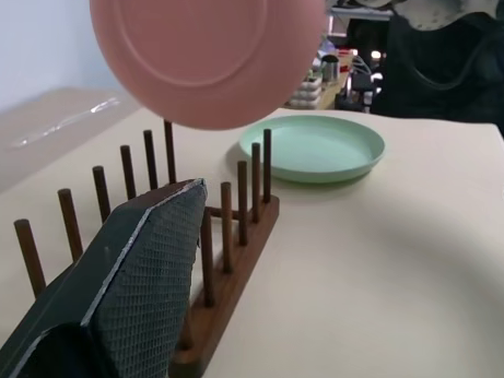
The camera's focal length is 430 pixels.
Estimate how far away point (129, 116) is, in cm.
69.4
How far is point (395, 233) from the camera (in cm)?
42.7
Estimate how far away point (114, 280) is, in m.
0.062
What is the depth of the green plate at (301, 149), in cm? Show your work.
Physical span ≈ 18.8 cm
Edge pixels: (242, 149), (384, 149)
Span in pixels = 384 - 242 = 142 px
Depth = focal length · physical span / span in pixels = 430 · 18.8 / 142 = 56.9 cm
